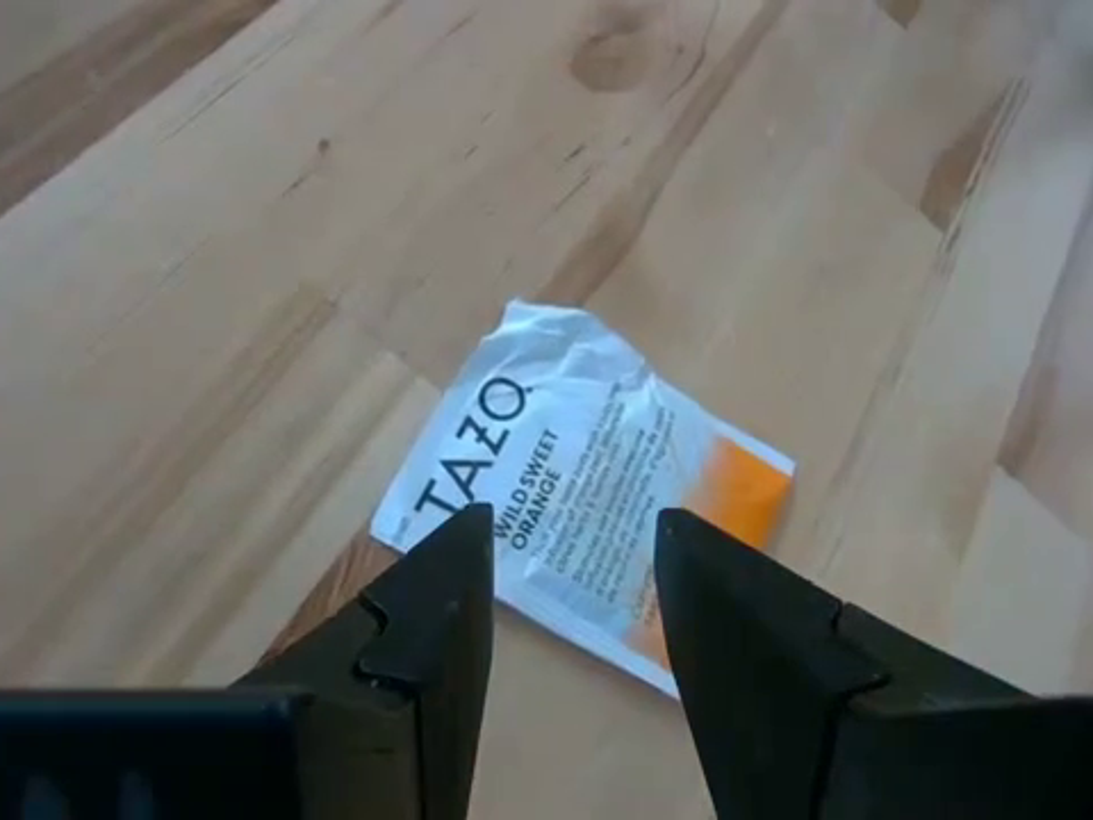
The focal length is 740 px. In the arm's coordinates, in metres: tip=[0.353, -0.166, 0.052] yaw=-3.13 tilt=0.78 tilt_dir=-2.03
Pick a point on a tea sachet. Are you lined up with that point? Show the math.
Tea sachet: pixel (581, 493)
Spot straight below the gripper: (480, 577)
Error right in the picture: about 0.021 m
Error up in the picture: about 0.018 m
Picture right, in the arm's axes = (cos(yaw), sin(yaw)) = (cos(-3.13), sin(-3.13)) = (-1.000, -0.012)
Picture up, in the arm's axes = (-sin(yaw), cos(yaw)) = (0.012, -1.000)
Move = error right * picture right + error up * picture up = 0.021 * (-1.000, -0.012) + 0.018 * (0.012, -1.000) = (-0.021, -0.018) m
Goal = tip + move = (0.353, -0.166) + (-0.021, -0.018) = (0.332, -0.184) m
Length of the move = sqrt((-0.021)^2 + (-0.018)^2) = 0.028 m
Lined up (within 0.02 m)? 0.028 >= 0.02, so no
